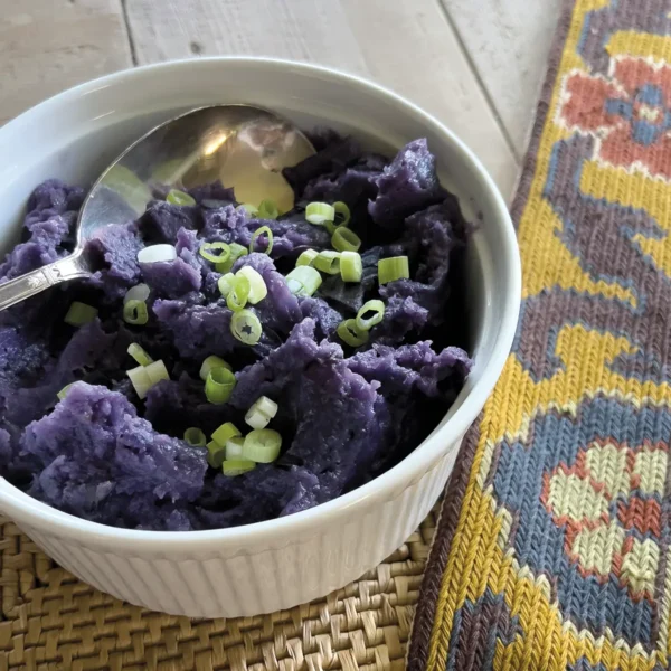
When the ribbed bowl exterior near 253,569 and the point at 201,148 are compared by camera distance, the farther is the point at 201,148.
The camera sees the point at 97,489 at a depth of 0.35 m.
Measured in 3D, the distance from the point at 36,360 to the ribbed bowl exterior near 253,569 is 0.11 m.
